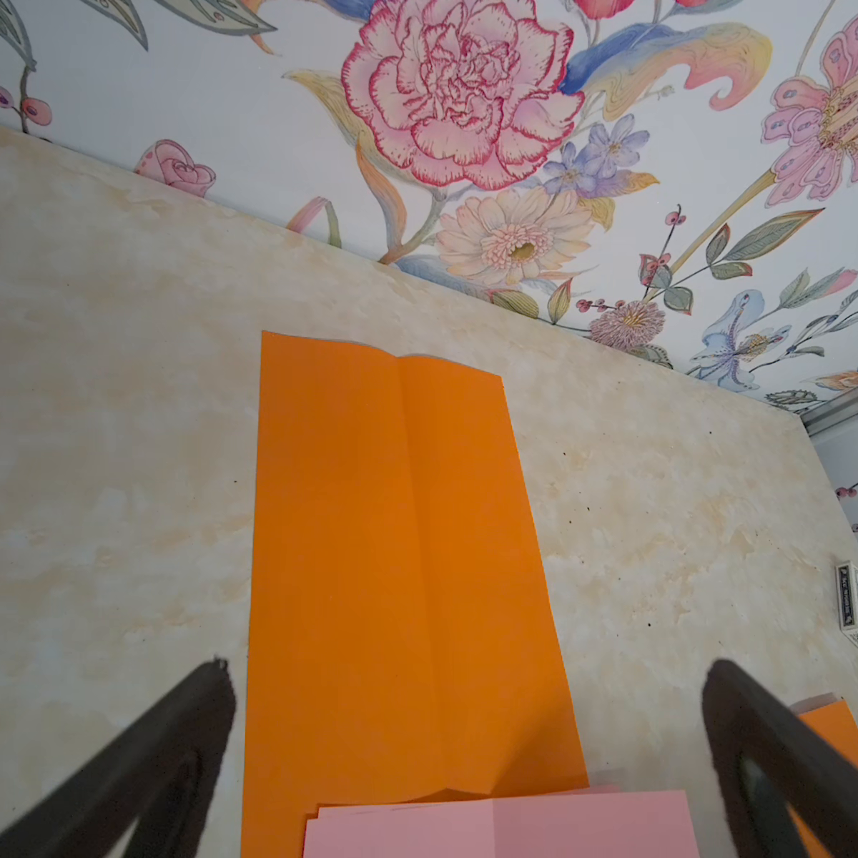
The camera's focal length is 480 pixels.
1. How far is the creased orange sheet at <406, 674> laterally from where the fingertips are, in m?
0.037 left
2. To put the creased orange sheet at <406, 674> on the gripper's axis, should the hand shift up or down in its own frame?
down
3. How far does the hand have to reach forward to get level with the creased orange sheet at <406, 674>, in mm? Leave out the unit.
127
